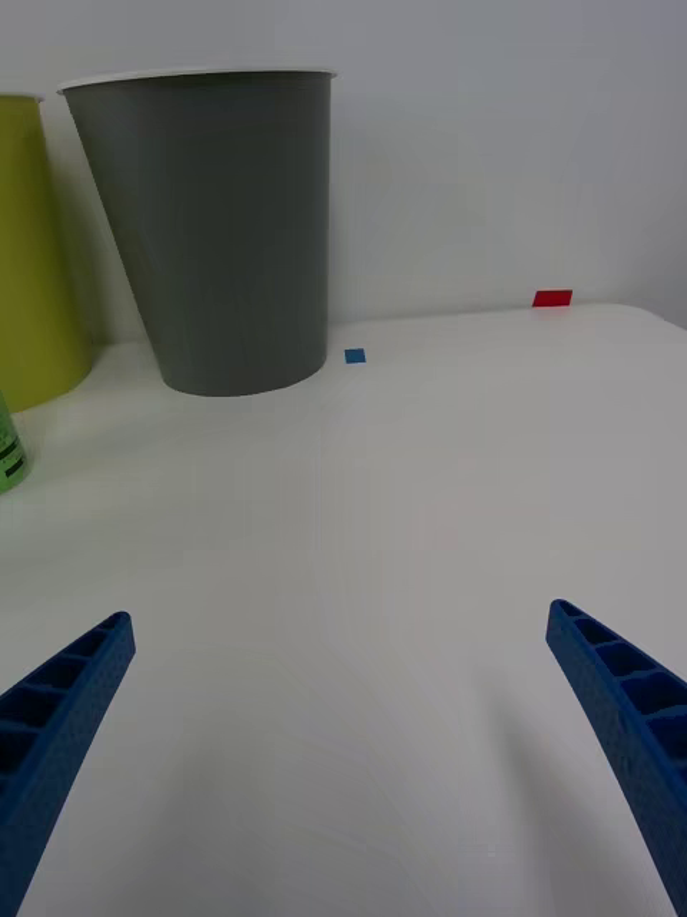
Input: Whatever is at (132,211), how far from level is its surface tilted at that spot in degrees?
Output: 84
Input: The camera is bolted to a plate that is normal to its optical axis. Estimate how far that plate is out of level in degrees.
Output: 59
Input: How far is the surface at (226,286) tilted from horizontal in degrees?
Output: 87
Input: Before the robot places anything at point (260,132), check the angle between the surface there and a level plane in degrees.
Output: 81
